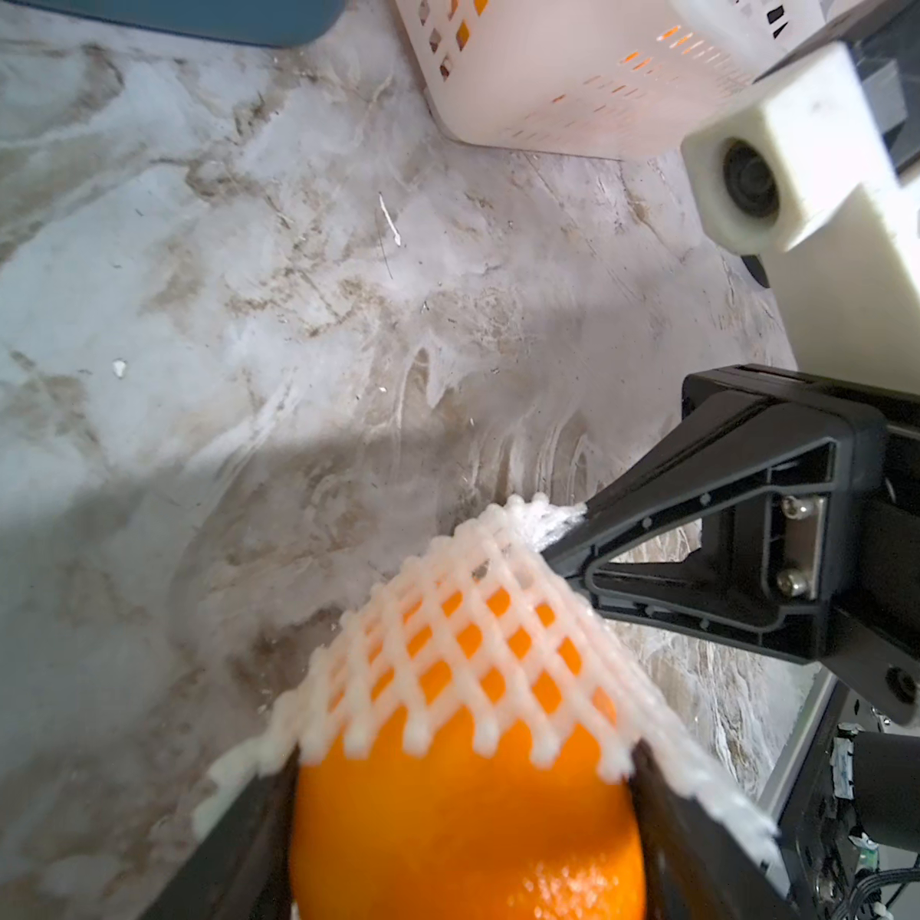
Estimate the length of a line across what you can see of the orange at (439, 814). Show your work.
True size ≈ 5.1 cm
Edges: (294, 814), (633, 814)
Size in pixels = 633 - 294 = 339 px
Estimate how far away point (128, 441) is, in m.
0.121
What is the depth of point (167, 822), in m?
0.112
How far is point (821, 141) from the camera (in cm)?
10.1
